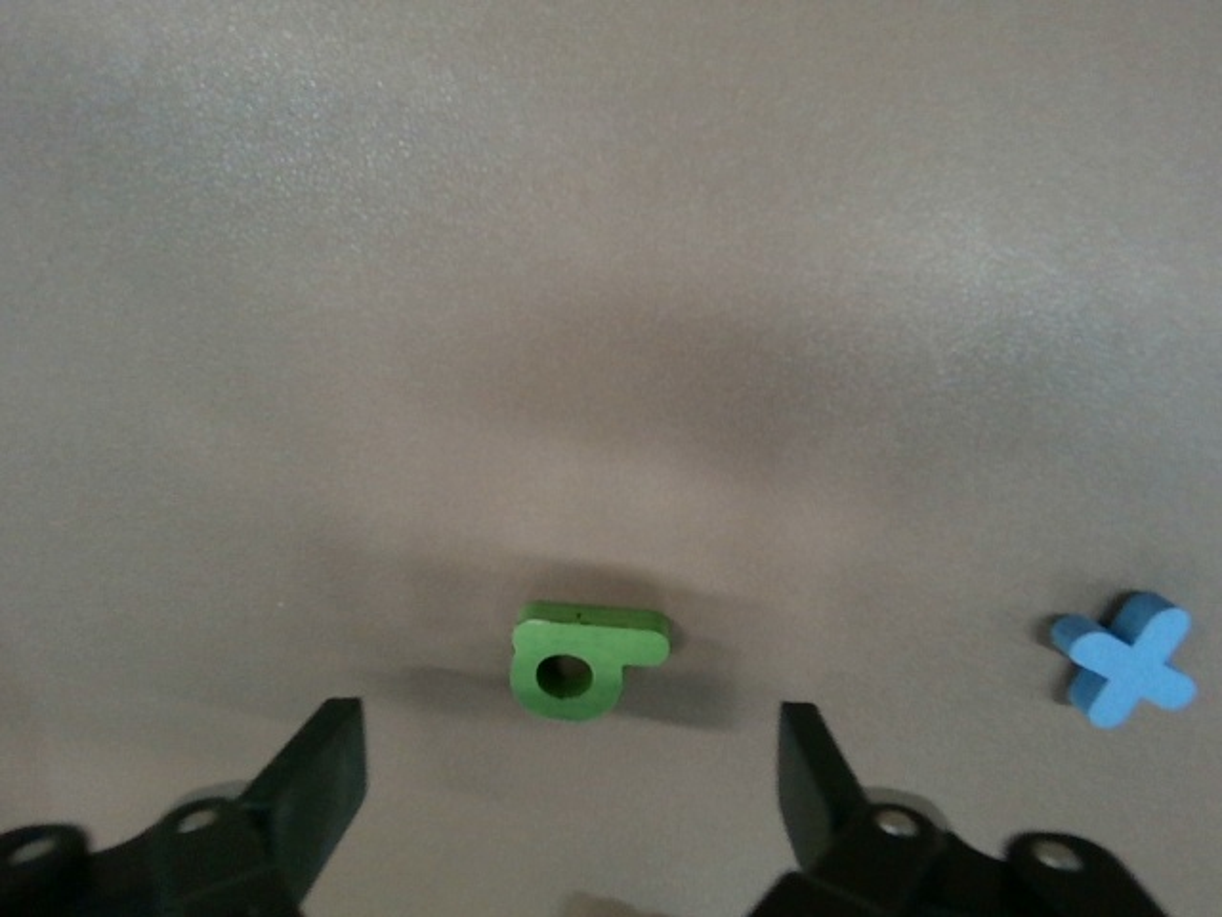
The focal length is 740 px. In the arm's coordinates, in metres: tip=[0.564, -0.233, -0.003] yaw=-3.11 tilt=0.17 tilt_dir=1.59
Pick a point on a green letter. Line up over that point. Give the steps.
Green letter: pixel (583, 661)
Spot straight below the gripper: (571, 737)
Offset right in the picture ~ 0.003 m
Offset up in the picture ~ 0.020 m
Picture right, in the arm's axes = (cos(yaw), sin(yaw)) = (cos(-3.11), sin(-3.11)) = (-1.000, -0.032)
Picture up, in the arm's axes = (-sin(yaw), cos(yaw)) = (0.032, -1.000)
Move = offset right * picture right + offset up * picture up = 0.003 * (-1.000, -0.032) + 0.020 * (0.032, -1.000) = (-0.002, -0.020) m
New position = tip + move = (0.564, -0.233) + (-0.002, -0.020) = (0.562, -0.253) m
Length of the move = sqrt((-0.002)**2 + (-0.020)**2) = 0.02010 m
Lined up to begin with (within 0.02 m)? 0.02010 >= 0.02, so no
